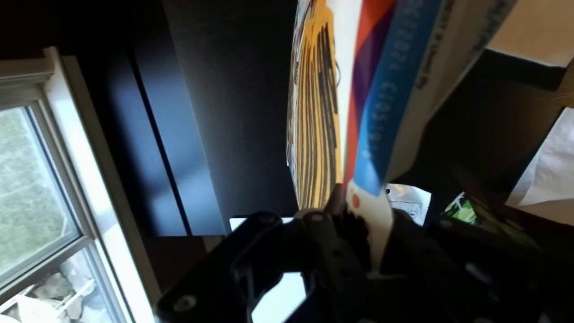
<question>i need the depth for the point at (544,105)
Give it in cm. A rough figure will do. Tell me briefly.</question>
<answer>Along the camera's viewing axis, the point at (544,105) is 45 centimeters out.</answer>
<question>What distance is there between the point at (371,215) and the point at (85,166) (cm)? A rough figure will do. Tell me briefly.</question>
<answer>Measured point to point, the point at (371,215) and the point at (85,166) are 111 centimeters apart.</answer>
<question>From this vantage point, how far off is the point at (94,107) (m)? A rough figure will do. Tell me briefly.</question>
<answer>The range from the camera to the point at (94,107) is 0.98 meters.</answer>
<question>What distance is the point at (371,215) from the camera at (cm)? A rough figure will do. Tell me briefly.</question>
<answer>The range from the camera to the point at (371,215) is 11 centimeters.</answer>
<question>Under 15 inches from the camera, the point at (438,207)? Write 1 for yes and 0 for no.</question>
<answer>0</answer>
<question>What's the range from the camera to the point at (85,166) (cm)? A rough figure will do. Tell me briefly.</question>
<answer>In camera coordinates, the point at (85,166) has a depth of 101 centimeters.</answer>
